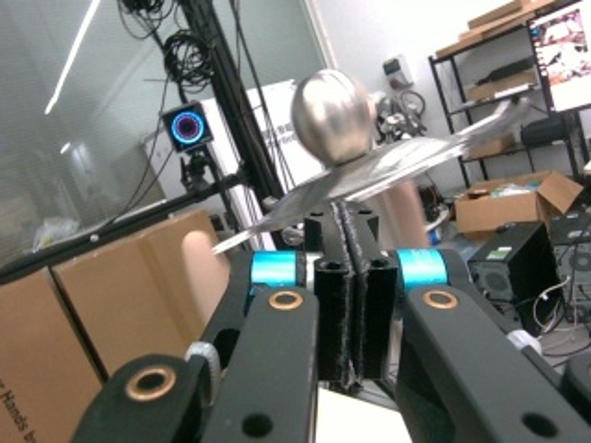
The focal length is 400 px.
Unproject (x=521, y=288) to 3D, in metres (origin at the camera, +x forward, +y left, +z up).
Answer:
(1.513, -0.859, -0.256)

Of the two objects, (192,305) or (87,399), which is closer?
(87,399)

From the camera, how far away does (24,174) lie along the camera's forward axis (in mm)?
2364

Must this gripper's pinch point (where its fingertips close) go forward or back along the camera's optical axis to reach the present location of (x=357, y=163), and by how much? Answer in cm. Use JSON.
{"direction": "forward", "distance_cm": 4.0}

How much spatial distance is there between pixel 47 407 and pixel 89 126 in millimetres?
1720

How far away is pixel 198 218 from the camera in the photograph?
2.092 meters

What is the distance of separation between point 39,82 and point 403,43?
101.53 inches

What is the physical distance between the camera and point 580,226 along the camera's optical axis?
5.053 feet

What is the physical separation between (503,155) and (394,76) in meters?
1.055

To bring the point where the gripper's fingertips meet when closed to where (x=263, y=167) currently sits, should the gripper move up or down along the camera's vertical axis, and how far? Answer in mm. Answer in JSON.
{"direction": "up", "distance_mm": 201}

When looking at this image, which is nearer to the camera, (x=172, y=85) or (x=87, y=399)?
(x=172, y=85)

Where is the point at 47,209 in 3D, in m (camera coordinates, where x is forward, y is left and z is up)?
(2.414, 1.508, 0.073)

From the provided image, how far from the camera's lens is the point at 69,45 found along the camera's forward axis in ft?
8.364

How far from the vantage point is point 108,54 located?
268.5 centimetres

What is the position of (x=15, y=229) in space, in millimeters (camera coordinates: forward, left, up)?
(2311, 1628, -48)

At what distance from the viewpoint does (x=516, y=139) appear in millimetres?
2704

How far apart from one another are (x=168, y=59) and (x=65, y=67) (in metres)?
1.705

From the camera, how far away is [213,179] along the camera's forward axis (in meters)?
1.373

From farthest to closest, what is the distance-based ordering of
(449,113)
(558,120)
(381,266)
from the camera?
(449,113)
(558,120)
(381,266)

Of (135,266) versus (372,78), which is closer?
(135,266)

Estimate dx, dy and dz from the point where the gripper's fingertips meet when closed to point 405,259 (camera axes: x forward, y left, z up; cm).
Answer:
(-2.4, -1.5, 0.0)

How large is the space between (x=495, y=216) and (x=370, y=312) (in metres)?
2.617

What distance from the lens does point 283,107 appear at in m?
2.373

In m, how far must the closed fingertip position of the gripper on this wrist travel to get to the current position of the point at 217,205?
2.215

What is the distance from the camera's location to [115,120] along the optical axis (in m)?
2.685

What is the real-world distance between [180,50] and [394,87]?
2395 mm

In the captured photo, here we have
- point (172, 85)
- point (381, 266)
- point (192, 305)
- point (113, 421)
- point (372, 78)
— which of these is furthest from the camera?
point (372, 78)
